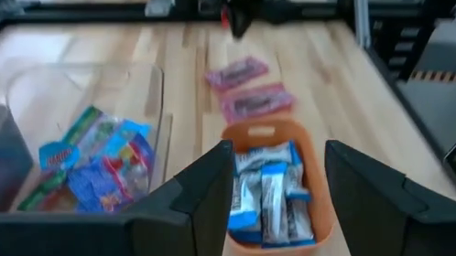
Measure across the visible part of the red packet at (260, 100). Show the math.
Physical size ≈ 11.2 cm
Endpoints: (222, 110), (290, 93)
Size in the image = √((290 − 222)² + (110 − 93)²) = 70 px
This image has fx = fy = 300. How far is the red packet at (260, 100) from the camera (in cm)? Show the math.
Distance from the camera = focal length × physical size ÷ size in the image = 300 × 11.2 ÷ 70 = 48.0 cm
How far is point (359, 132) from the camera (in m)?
0.43
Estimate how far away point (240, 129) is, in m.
0.36
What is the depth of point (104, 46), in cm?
56.5
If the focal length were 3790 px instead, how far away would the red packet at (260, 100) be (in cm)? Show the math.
Distance from the camera = focal length × physical size ÷ size in the image = 3790 × 11.2 ÷ 70 = 606.4 cm
